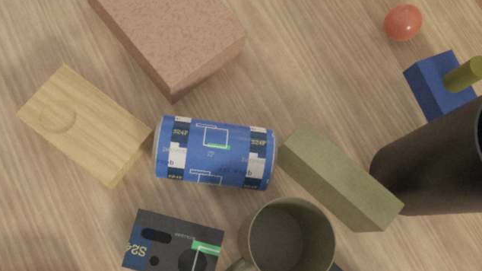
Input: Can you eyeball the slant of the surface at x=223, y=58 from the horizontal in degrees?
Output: ~90 degrees
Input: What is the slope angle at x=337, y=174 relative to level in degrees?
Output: ~0 degrees
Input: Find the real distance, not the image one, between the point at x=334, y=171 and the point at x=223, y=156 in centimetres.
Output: ~10.8 cm
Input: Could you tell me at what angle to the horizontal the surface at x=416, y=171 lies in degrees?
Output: ~88 degrees
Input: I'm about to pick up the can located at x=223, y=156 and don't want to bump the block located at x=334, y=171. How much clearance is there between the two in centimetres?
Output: ~0.4 cm
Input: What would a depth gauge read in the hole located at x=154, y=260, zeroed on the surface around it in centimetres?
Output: ~0.6 cm
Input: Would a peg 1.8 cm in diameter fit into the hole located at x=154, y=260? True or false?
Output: false
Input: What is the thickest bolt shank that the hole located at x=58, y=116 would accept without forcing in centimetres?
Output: ~3.8 cm
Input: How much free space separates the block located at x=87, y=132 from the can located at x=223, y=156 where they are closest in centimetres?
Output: ~0.6 cm
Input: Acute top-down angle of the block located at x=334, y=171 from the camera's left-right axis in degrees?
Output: ~41 degrees
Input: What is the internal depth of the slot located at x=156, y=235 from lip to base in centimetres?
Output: ~1.6 cm
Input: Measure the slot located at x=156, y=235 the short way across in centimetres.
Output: ~1.1 cm
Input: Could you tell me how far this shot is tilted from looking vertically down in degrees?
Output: ~17 degrees
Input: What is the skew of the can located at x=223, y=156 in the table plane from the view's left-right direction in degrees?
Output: ~6 degrees
